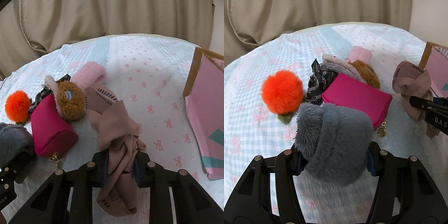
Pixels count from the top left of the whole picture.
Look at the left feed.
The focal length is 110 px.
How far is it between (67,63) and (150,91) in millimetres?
256

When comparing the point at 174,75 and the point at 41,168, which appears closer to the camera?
the point at 41,168

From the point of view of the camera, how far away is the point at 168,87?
170 millimetres

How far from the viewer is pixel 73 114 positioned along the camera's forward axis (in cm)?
13.9

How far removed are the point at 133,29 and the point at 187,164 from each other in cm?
72.5

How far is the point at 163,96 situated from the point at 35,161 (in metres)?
0.23

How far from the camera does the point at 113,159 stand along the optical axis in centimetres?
8.4

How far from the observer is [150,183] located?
5.9 centimetres

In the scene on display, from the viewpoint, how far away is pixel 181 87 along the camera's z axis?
169mm

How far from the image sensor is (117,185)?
0.267ft

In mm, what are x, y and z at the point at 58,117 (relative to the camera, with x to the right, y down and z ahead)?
(-71, 7, 129)

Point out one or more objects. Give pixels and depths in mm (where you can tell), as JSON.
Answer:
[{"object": "pink box", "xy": [223, 120]}, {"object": "pink fuzzy roll", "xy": [89, 76], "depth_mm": 181}, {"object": "dusty-pink cloth", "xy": [118, 124], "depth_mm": 84}]

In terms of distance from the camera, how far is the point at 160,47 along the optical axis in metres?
0.30

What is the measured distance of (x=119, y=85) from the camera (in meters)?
0.18

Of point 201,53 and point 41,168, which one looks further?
point 41,168

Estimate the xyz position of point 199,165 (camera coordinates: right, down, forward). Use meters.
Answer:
(0.106, 0.066, 0.086)

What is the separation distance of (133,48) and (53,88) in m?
0.28

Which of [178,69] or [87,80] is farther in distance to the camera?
[178,69]
